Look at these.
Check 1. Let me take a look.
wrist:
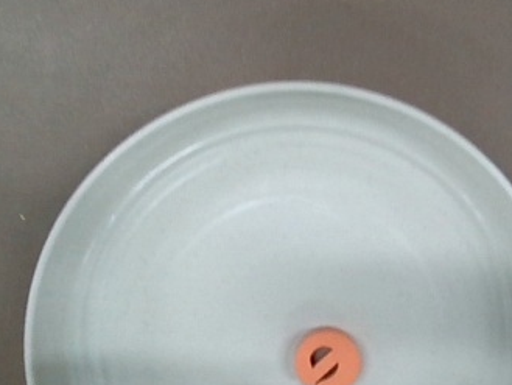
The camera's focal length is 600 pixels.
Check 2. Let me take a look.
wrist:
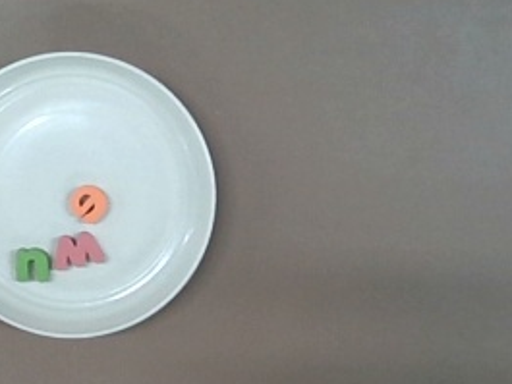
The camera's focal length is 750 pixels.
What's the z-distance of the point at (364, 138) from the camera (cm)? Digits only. 55.6
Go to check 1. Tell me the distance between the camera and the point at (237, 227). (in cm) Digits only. 23.3
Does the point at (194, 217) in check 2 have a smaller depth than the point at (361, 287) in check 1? no
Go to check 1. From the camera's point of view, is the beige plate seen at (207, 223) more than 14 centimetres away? yes
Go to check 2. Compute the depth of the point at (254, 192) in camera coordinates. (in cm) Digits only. 54.7
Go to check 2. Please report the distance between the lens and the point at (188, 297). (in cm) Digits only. 54.7
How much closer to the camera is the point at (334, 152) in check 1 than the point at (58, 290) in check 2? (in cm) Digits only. 30.1
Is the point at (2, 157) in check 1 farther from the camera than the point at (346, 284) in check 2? no
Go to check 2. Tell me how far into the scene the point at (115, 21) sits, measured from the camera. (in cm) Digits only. 51.6
